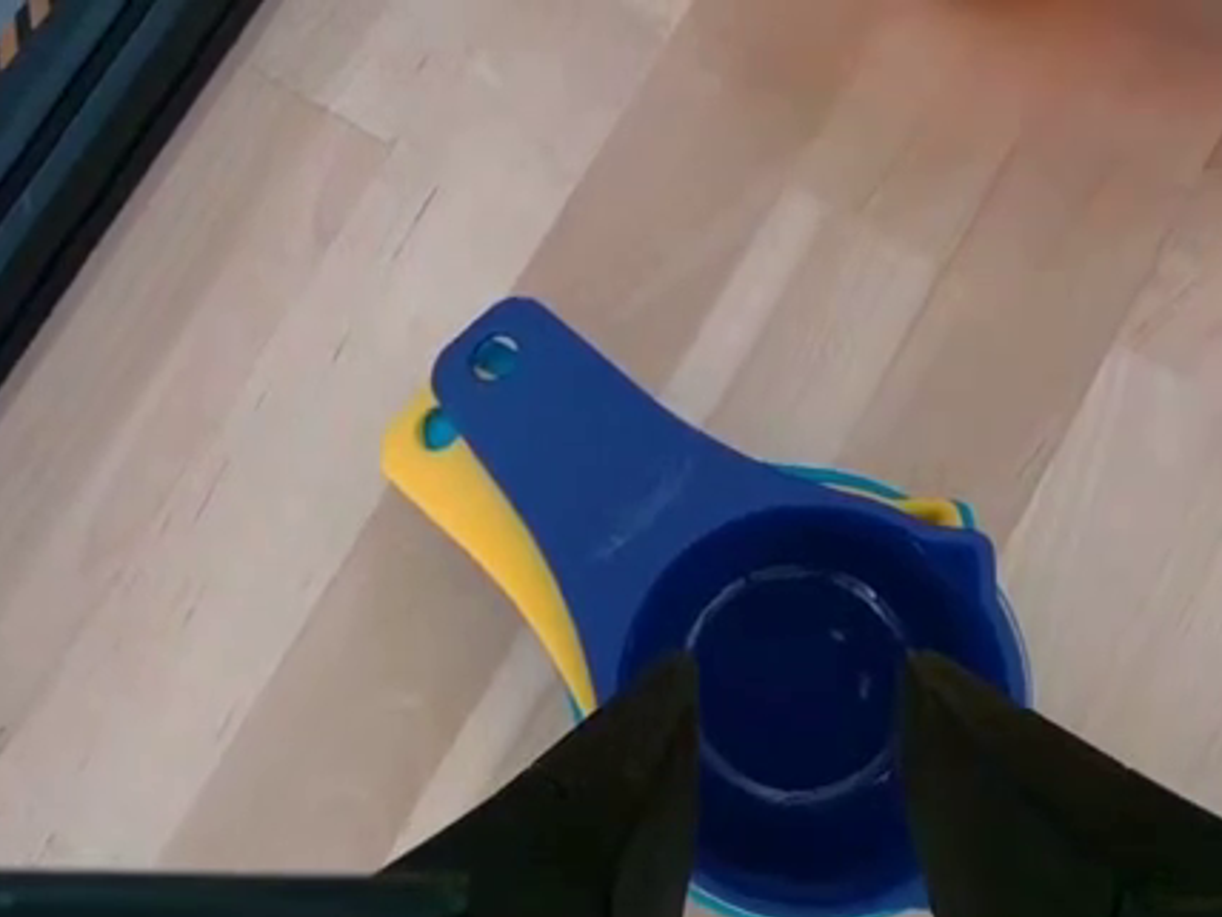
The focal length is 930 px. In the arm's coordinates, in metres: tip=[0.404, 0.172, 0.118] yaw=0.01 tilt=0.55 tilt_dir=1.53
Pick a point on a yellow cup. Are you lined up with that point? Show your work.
Yellow cup: pixel (472, 515)
Where the gripper would land: (748, 696)
Gap right in the picture ≈ -0.055 m
Gap up in the picture ≈ 0.035 m
Picture right, in the arm's axes = (cos(yaw), sin(yaw)) = (cos(0.01), sin(0.01)) = (1.000, 0.010)
Picture up, in the arm's axes = (-sin(yaw), cos(yaw)) = (-0.010, 1.000)
Move = gap right · picture right + gap up · picture up = -0.055 · (1.000, 0.010) + 0.035 · (-0.010, 1.000) = (-0.055, 0.034) m
New position = tip + move = (0.404, 0.172) + (-0.055, 0.034) = (0.349, 0.206) m
Distance to move = √((-0.055)² + 0.034²) = 0.065 m
Lined up (within 0.02 m)? 0.065 ≥ 0.02, so no
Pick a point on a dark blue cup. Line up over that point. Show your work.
Dark blue cup: pixel (729, 618)
Where the gripper would land: (748, 696)
Gap right in the picture ≈ -0.004 m
Gap up in the picture ≈ 0.015 m
Picture right, in the arm's axes = (cos(yaw), sin(yaw)) = (cos(0.01), sin(0.01)) = (1.000, 0.010)
Picture up, in the arm's axes = (-sin(yaw), cos(yaw)) = (-0.010, 1.000)
Move = gap right · picture right + gap up · picture up = -0.004 · (1.000, 0.010) + 0.015 · (-0.010, 1.000) = (-0.004, 0.015) m
New position = tip + move = (0.404, 0.172) + (-0.004, 0.015) = (0.400, 0.187) m
Distance to move = √((-0.004)² + 0.015²) = 0.016 m
Lined up to begin with (within 0.02 m)? 0.016 < 0.02, so yes
